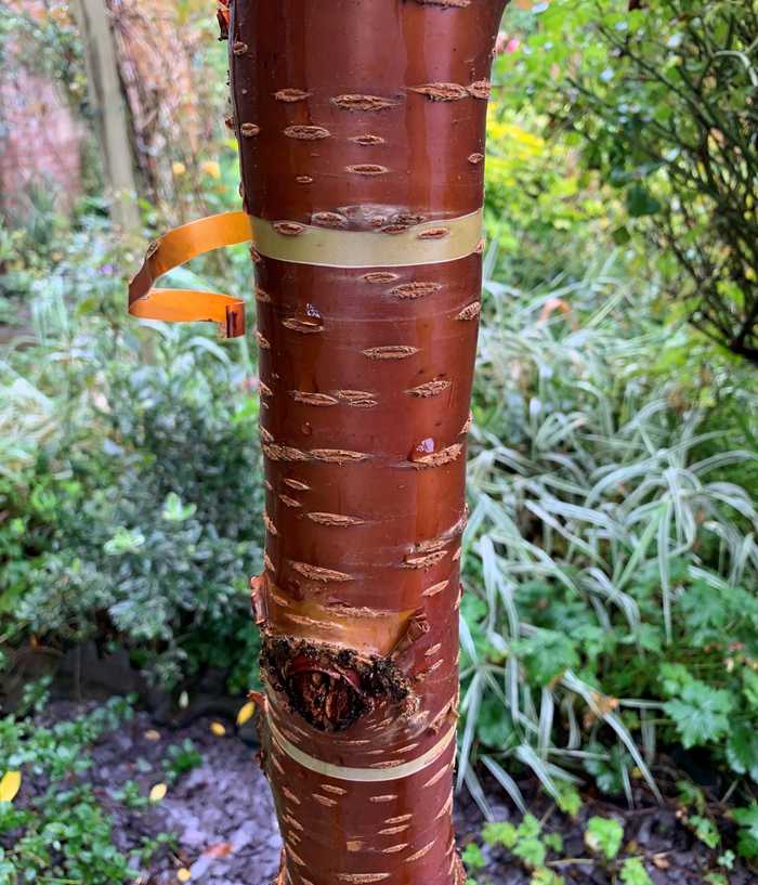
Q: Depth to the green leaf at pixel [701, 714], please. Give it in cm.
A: 75 cm
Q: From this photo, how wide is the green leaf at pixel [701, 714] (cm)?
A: 5 cm
